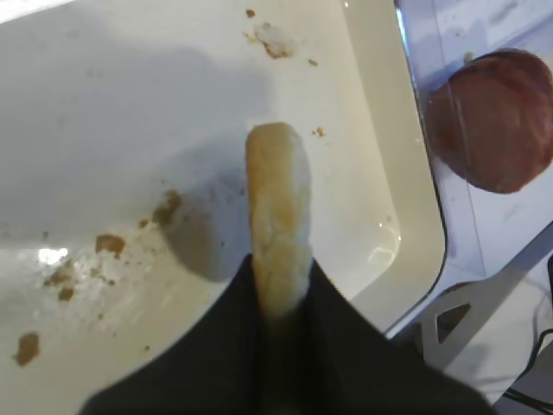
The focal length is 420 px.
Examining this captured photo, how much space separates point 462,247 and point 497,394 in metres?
0.322

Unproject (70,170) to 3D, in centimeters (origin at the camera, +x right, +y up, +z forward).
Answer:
(-7.4, 0.6, 15.2)

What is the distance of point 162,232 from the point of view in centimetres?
17.3

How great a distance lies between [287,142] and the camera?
0.104 m

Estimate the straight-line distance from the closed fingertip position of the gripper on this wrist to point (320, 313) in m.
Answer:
0.038

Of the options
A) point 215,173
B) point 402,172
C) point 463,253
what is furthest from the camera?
point 463,253

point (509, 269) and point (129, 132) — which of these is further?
point (509, 269)

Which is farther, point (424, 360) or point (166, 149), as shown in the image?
point (424, 360)

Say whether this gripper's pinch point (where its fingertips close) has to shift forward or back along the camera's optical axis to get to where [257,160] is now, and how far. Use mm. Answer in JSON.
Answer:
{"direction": "back", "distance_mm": 19}

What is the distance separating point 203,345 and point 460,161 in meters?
0.194

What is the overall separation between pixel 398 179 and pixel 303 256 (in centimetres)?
14.8

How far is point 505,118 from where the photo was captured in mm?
194

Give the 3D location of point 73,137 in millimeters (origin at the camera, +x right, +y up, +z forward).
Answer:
(-72, 18, 151)

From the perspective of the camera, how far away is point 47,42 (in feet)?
0.468

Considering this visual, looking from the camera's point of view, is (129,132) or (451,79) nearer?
(129,132)

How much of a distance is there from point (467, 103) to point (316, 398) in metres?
0.178

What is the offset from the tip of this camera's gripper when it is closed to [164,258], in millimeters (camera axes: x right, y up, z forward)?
(-48, -1, 55)

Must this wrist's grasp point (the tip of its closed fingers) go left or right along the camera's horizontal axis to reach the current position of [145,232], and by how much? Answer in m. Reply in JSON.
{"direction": "left", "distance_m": 0.054}

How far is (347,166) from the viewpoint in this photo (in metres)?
0.218

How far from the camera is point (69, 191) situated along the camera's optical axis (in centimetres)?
15.3

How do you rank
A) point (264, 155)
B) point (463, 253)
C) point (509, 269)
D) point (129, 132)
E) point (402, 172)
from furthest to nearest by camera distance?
point (509, 269) → point (463, 253) → point (402, 172) → point (129, 132) → point (264, 155)

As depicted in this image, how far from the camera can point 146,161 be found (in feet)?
0.542

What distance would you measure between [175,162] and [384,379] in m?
0.130

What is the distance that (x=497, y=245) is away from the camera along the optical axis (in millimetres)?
313

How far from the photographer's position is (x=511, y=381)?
480 mm

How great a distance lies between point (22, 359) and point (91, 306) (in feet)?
0.093

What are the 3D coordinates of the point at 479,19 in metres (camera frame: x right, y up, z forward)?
(0.122, 0.101, 0.257)
